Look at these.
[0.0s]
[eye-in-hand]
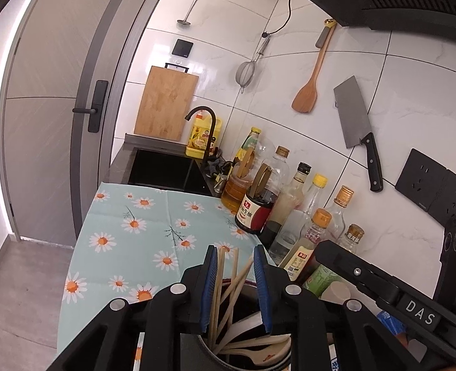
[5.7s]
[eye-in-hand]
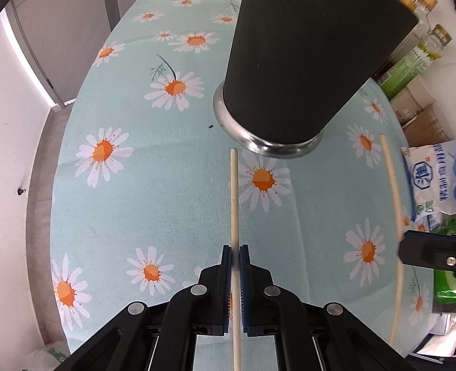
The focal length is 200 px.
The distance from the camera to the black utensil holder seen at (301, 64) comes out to 9 centimetres.
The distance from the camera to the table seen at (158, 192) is 15 centimetres.
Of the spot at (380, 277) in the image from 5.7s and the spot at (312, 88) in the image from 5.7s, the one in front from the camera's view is the spot at (312, 88) in the image from 5.7s.
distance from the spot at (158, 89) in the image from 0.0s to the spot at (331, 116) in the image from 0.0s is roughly 80 centimetres
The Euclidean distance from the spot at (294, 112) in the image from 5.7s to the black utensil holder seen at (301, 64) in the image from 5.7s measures 4 centimetres.
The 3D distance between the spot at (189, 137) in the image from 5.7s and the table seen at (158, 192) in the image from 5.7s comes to 5 centimetres.
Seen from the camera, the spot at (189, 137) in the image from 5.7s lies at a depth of 17 centimetres.
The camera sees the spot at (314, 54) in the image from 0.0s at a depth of 52 centimetres.
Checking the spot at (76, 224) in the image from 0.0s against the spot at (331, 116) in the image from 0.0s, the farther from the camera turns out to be the spot at (76, 224) in the image from 0.0s.
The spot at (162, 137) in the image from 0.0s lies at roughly 99 centimetres from the camera.
